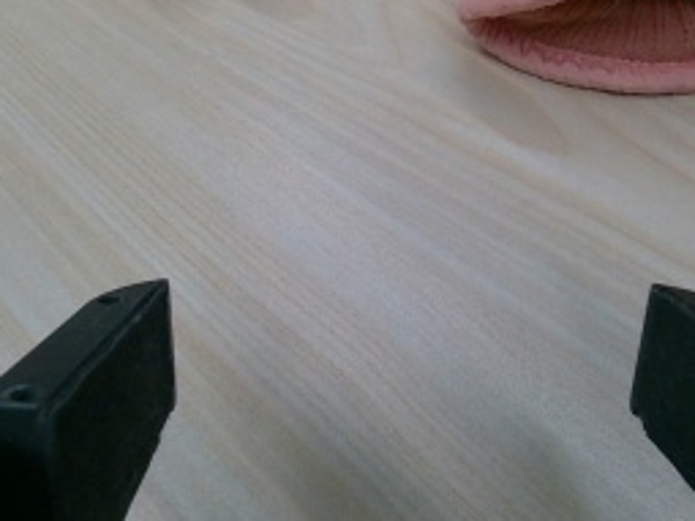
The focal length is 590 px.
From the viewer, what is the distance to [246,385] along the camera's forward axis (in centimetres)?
13.6

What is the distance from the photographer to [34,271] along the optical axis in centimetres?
15.5

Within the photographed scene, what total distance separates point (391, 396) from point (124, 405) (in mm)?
70

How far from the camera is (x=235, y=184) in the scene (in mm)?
164

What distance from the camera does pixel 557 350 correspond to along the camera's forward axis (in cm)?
13.5

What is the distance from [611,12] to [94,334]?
16.0cm

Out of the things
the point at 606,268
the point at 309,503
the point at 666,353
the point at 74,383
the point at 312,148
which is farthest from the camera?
the point at 312,148

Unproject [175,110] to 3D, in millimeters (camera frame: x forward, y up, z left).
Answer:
(180, 45, 52)

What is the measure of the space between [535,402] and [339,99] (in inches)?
4.02

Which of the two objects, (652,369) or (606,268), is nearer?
(652,369)

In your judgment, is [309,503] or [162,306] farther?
[309,503]

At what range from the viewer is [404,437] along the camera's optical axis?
0.128 meters

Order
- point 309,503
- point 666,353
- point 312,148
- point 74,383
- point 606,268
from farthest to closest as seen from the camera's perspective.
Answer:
point 312,148 → point 606,268 → point 309,503 → point 666,353 → point 74,383

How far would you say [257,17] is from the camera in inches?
7.78

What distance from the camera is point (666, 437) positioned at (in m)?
0.088

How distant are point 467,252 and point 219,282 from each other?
6.3cm

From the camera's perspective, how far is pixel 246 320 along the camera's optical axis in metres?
0.144

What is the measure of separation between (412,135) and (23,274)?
0.112 m

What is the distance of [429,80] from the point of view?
178 mm

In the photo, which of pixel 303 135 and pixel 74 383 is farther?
pixel 303 135

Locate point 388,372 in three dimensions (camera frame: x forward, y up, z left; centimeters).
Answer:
(13.5, -2.5, -0.9)

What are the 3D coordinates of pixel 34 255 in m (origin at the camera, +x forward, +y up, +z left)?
(0.157, 0.001, 0.084)

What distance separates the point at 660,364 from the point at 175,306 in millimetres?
107
